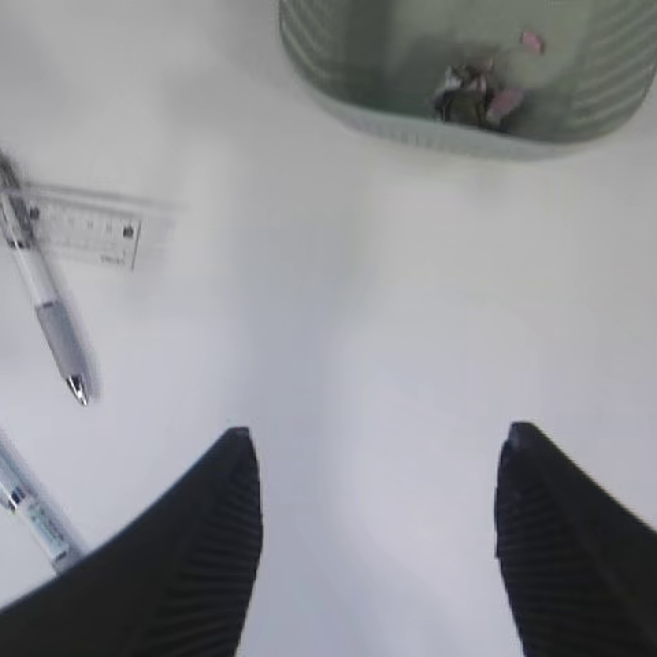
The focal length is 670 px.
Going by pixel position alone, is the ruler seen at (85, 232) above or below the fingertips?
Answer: above
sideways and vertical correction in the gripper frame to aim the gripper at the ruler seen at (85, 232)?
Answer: left by 145 millimetres; down by 38 millimetres
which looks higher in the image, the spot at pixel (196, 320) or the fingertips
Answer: the spot at pixel (196, 320)
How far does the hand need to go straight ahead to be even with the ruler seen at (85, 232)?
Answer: 237 millimetres
